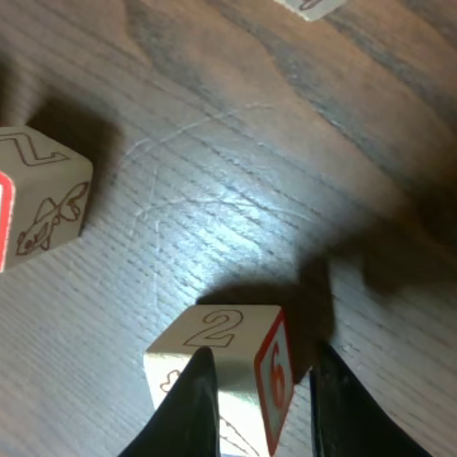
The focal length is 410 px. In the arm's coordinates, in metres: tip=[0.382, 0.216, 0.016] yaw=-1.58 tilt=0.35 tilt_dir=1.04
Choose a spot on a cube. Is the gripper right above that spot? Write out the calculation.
Cube: at (241, 330)
Where the gripper would land: (257, 374)
Gap right in the image ≈ -0.008 m
Gap up in the image ≈ 0.003 m
Image right, in the arm's axes = (cos(yaw), sin(yaw)) = (cos(-1.58), sin(-1.58)) = (-0.009, -1.000)
Image up, in the arm's axes = (-sin(yaw), cos(yaw)) = (1.000, -0.009)
Move = gap right × image right + gap up × image up = -0.008 × (-0.009, -1.000) + 0.003 × (1.000, -0.009) = (0.003, 0.008) m
New position = tip + move = (0.382, 0.216) + (0.003, 0.008) = (0.385, 0.224) m
Length of the move = √(0.003² + 0.008²) = 0.009 m
Lined up (within 0.02 m)? 0.009 < 0.02, so yes
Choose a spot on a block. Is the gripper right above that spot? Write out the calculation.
Block: at (8, 178)
Where the gripper would land: (257, 374)
Gap right in the image ≈ -0.065 m
Gap up in the image ≈ 0.042 m
Image right, in the arm's axes = (cos(yaw), sin(yaw)) = (cos(-1.58), sin(-1.58)) = (-0.009, -1.000)
Image up, in the arm's axes = (-sin(yaw), cos(yaw)) = (1.000, -0.009)
Move = gap right × image right + gap up × image up = -0.065 × (-0.009, -1.000) + 0.042 × (1.000, -0.009) = (0.043, 0.065) m
New position = tip + move = (0.382, 0.216) + (0.043, 0.065) = (0.425, 0.281) m
Length of the move = √(0.043² + 0.065²) = 0.078 m
Lined up (within 0.02 m)? 0.078 ≥ 0.02, so no
